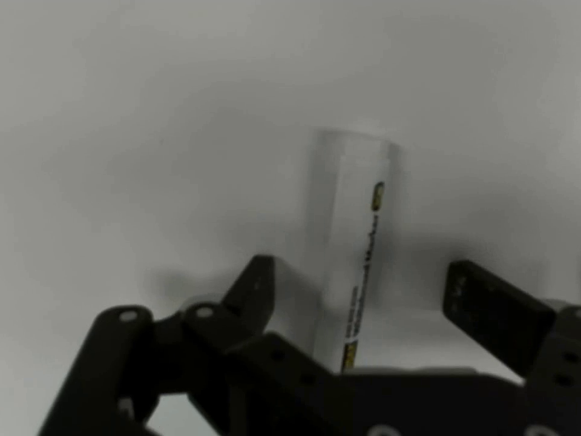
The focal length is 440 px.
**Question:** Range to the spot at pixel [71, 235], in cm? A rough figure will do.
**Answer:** Depth: 15 centimetres.

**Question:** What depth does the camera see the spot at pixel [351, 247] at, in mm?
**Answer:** Somewhere near 141 millimetres.

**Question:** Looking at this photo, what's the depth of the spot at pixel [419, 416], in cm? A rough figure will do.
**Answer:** 8 centimetres or so.

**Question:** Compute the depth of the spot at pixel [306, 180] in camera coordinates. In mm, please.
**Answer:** Maybe 147 millimetres.

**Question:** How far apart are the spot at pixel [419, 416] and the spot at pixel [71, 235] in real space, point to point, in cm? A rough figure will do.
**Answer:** Best guess: 13 centimetres.

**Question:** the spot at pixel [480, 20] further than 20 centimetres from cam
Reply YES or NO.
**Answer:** NO

